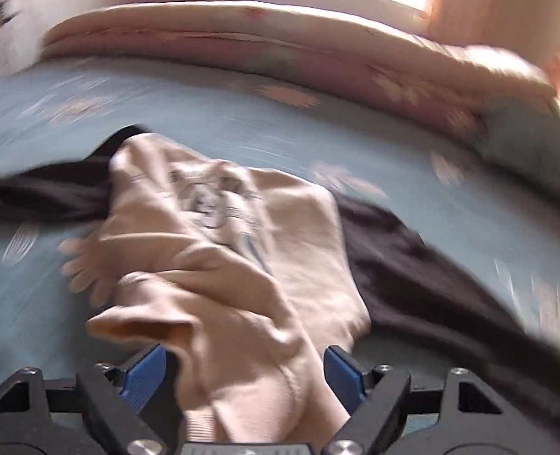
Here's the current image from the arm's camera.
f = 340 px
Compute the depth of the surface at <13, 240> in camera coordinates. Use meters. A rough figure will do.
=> 0.29 meters
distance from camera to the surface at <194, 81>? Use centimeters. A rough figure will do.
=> 79 centimeters
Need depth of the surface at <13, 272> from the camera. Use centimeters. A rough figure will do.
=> 26 centimeters
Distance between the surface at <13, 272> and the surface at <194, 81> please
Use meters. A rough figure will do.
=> 0.67 meters
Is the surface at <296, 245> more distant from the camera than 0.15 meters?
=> Yes
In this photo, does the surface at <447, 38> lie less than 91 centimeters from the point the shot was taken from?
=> No
